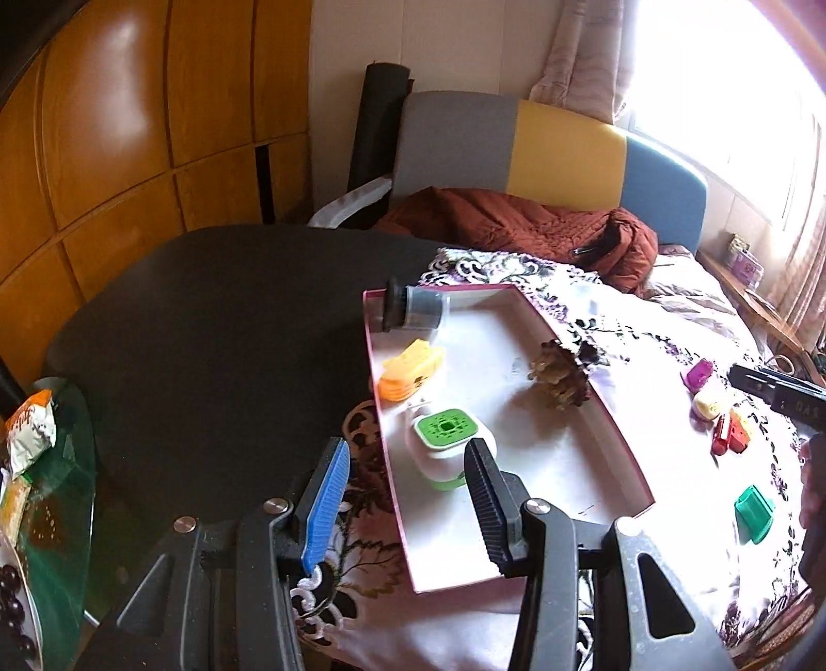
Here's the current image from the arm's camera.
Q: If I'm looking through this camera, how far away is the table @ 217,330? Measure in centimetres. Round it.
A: 34 centimetres
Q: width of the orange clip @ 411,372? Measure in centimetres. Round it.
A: 3 centimetres
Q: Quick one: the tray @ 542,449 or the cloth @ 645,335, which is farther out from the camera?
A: The cloth
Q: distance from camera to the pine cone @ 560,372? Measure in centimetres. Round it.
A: 24 centimetres
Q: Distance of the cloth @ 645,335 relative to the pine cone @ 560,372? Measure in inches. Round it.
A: 11 inches
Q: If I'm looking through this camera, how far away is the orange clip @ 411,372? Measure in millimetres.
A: 264 millimetres
